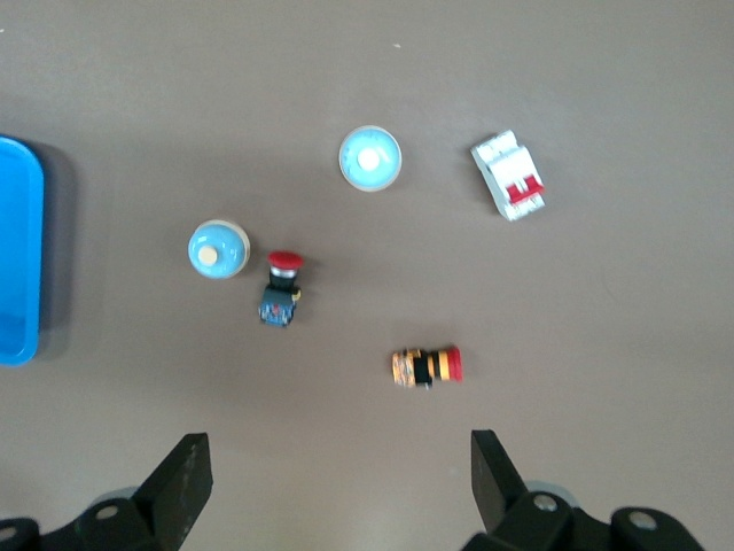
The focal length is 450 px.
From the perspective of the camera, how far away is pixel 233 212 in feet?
1.601

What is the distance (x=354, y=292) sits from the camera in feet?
1.649

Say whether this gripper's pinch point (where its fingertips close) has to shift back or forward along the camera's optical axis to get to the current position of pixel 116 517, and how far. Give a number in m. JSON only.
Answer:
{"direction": "back", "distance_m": 0.063}

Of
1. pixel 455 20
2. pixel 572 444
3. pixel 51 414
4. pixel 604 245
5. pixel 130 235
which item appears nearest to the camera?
pixel 455 20

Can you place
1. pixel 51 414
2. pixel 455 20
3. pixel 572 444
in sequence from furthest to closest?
pixel 51 414
pixel 572 444
pixel 455 20

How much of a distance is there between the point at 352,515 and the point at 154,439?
278 millimetres

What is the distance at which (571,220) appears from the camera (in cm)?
46.6

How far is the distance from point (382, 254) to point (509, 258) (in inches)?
5.45

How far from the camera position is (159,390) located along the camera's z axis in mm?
552

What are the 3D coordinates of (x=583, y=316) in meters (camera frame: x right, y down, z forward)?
(0.238, 0.043, 0.493)

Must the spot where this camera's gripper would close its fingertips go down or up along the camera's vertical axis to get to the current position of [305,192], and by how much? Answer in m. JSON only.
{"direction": "up", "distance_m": 0.151}

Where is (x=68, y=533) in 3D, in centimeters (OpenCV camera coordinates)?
(-7.0, 6.0, 10.3)

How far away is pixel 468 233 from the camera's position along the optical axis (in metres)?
0.477

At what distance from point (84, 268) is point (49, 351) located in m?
0.127

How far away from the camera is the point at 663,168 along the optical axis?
0.446 m

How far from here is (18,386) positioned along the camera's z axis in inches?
22.21

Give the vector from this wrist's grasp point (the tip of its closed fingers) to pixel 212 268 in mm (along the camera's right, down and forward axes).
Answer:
(-155, -70, 303)

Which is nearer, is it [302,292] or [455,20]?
[455,20]

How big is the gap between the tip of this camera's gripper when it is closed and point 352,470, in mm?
442

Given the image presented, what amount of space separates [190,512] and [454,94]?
42.4 cm

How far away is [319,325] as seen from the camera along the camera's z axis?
516 mm

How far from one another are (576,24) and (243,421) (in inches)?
22.39

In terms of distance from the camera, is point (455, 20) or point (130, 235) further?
point (130, 235)

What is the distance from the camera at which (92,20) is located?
1.460 feet

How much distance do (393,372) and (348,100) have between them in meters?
0.296

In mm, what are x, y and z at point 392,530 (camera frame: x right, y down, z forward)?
(30, 337, 586)

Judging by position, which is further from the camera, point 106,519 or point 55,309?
point 55,309
